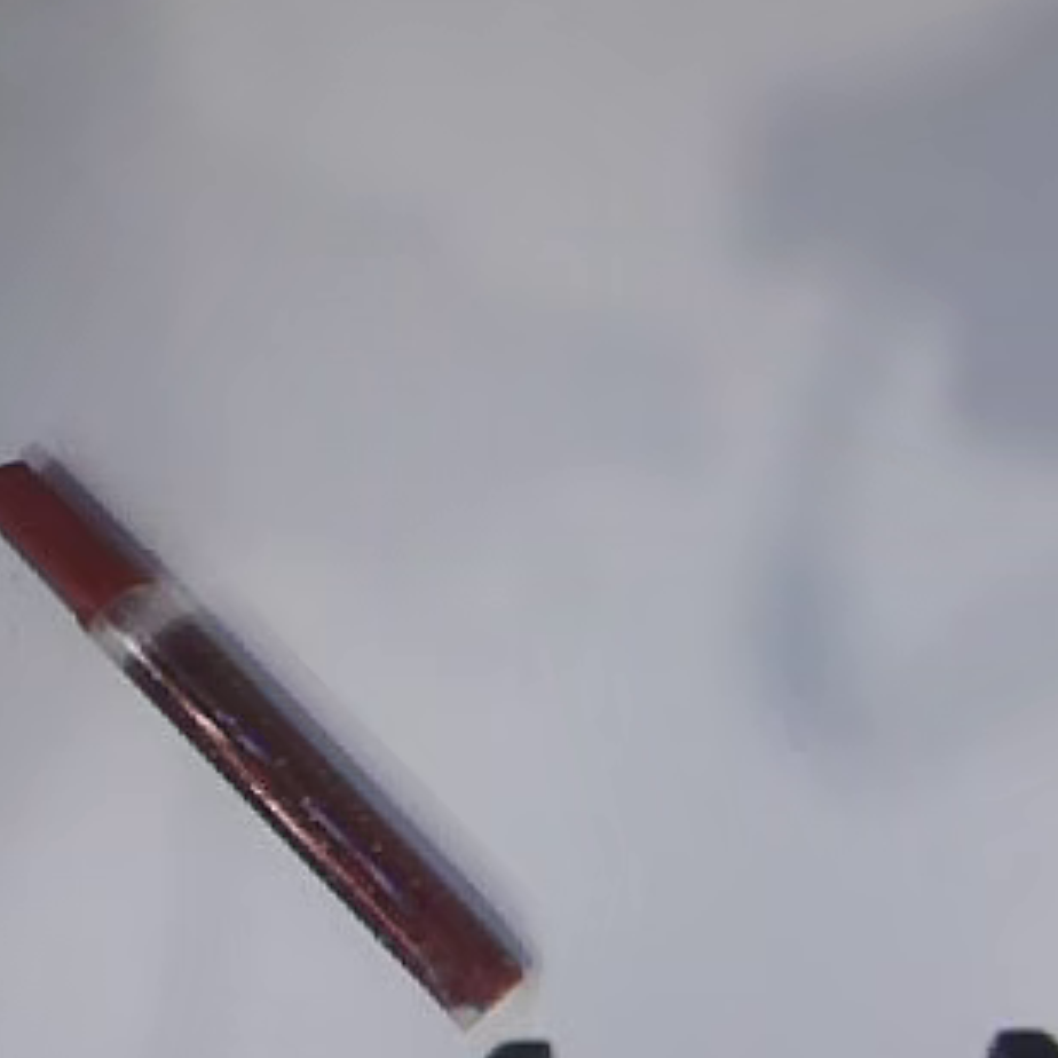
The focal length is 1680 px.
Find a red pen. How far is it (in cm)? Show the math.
Position in the image: (166, 644)
Opposite edges: (216, 764), (283, 700)
Apparent span = sqrt((283 - 216)^2 + (764 - 700)^2) = 93 px
True span: about 1.6 cm
Depth = focal length * true span / apparent span = 1680 * 1.6 / 93 = 28.9 cm
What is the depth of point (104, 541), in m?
0.30
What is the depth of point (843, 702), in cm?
27.6
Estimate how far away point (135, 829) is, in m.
0.32
